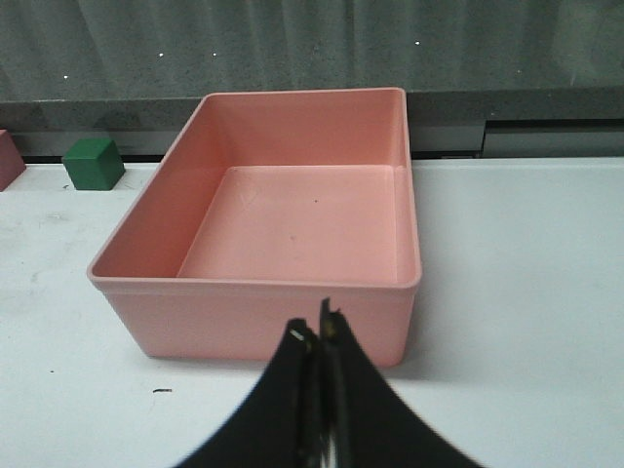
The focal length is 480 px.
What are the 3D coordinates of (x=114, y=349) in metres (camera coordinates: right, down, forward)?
(-0.168, 0.110, 0.418)

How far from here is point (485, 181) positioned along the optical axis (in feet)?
1.86

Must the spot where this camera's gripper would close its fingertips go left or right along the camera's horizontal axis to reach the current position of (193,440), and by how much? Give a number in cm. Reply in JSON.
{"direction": "left", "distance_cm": 8.6}

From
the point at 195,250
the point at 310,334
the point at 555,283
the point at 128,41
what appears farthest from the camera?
the point at 128,41

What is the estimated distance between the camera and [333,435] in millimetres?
79

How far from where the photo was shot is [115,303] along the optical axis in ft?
1.17

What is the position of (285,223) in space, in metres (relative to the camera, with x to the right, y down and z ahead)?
(-0.026, 0.001, 0.530)

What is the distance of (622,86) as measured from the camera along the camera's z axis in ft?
1.72

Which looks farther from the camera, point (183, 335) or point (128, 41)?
point (128, 41)

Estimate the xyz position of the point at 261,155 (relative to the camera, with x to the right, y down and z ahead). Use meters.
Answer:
(-0.061, -0.086, 0.617)

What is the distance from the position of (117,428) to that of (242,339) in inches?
4.37

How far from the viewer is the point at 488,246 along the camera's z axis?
0.48 metres

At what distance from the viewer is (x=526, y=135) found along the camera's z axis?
1.920ft

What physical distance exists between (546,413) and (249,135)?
43.1 cm

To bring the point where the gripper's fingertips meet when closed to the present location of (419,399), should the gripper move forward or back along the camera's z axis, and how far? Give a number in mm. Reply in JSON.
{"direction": "forward", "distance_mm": 242}

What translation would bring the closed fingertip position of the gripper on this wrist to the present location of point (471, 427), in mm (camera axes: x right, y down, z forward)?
(111, 111, 222)

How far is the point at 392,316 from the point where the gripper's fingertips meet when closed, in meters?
0.22

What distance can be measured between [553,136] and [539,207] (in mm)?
115

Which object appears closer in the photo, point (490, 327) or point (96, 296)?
point (490, 327)

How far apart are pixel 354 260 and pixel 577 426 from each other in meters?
0.22

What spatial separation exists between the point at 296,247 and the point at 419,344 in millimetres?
163

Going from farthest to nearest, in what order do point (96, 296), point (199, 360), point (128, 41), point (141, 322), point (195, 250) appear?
point (128, 41) > point (195, 250) > point (96, 296) > point (199, 360) > point (141, 322)

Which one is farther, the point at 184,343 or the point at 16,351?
the point at 16,351

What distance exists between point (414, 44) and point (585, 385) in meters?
0.50

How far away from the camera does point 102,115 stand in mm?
626

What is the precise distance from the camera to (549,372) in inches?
14.46

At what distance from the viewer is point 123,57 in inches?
28.90
